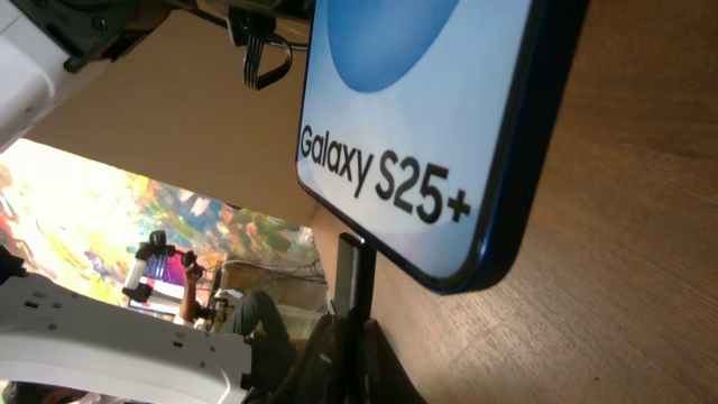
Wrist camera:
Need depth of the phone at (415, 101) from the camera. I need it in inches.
Roughly 2 in from the viewpoint.
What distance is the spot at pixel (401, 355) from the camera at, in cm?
41 cm, roughly.
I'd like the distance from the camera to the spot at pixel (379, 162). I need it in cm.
Close to 7 cm.
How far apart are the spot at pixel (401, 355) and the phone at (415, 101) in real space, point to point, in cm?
They're about 40 cm apart.
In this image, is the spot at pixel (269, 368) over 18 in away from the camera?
no
